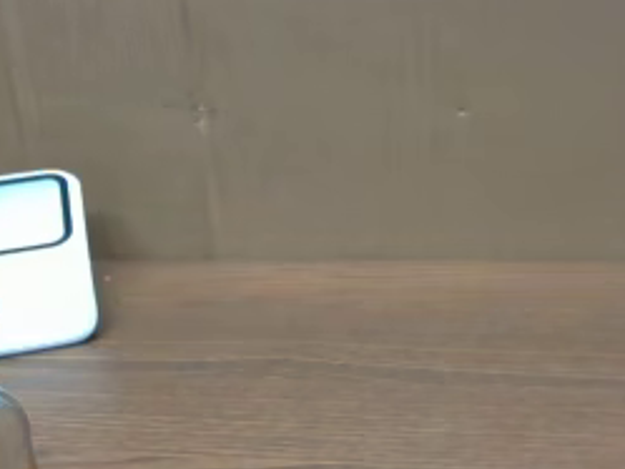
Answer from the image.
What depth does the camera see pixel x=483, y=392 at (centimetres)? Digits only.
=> 45.9
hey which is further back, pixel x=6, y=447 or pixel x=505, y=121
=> pixel x=505, y=121
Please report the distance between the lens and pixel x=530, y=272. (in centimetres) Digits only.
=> 60.1
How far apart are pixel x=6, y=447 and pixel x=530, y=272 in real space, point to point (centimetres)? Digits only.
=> 44.7
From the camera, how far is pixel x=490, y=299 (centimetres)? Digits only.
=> 56.5
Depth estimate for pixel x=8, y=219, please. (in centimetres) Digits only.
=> 55.2
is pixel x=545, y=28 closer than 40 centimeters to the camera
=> No
